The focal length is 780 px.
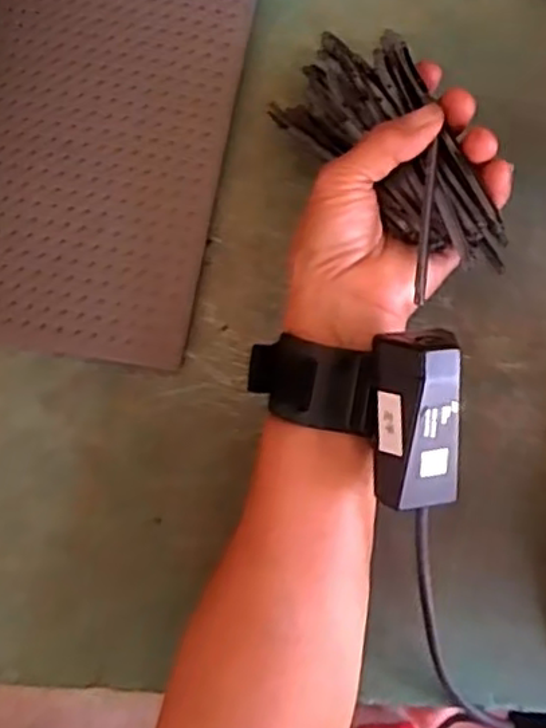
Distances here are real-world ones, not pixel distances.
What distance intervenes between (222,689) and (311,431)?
0.349 feet

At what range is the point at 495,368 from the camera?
39.1 cm

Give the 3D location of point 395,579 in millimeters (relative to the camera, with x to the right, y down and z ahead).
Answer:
(58, 98, 387)

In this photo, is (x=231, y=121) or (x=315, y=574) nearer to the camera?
(x=315, y=574)

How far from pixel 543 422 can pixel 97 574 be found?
0.747 feet

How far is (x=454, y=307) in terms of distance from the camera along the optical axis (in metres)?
0.395

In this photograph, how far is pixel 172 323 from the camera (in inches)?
15.57

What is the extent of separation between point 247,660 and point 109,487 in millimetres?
112

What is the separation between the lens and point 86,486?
1.317 feet

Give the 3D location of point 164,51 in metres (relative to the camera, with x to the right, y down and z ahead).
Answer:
(-0.058, -0.167, 0.397)

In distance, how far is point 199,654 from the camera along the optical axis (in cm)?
34.9

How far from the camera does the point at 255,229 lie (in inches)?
16.02

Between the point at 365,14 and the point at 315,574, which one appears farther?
the point at 365,14

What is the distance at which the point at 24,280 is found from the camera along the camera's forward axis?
0.395 meters

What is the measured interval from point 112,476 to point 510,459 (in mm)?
195

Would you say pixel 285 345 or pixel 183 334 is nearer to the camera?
pixel 285 345

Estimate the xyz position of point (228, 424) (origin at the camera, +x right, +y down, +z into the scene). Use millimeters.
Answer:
(-21, 27, 398)

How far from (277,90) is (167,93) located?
0.059 m

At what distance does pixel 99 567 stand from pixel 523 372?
0.228 meters

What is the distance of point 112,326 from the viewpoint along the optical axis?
398 mm

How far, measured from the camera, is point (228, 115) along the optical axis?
0.404 m
